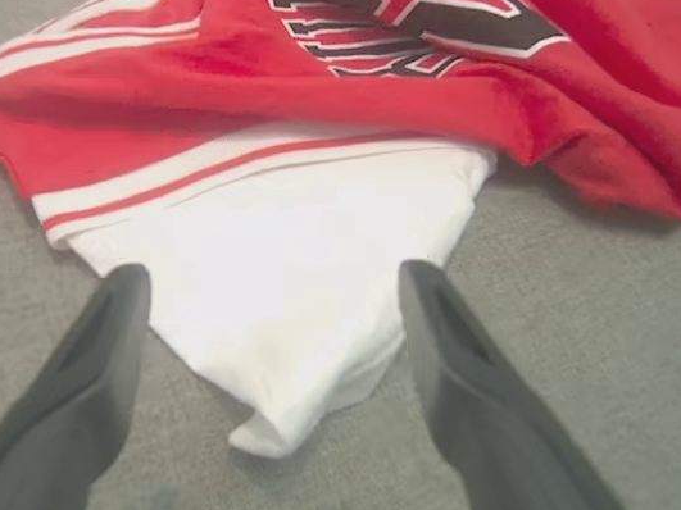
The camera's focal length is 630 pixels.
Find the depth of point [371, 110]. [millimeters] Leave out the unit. 211
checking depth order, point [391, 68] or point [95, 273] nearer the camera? point [95, 273]
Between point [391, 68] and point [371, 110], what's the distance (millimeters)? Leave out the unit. 50
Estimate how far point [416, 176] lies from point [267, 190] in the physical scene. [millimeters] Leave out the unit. 49
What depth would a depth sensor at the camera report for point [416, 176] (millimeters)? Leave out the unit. 209
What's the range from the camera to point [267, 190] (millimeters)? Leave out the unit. 201
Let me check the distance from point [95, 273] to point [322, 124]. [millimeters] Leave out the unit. 89
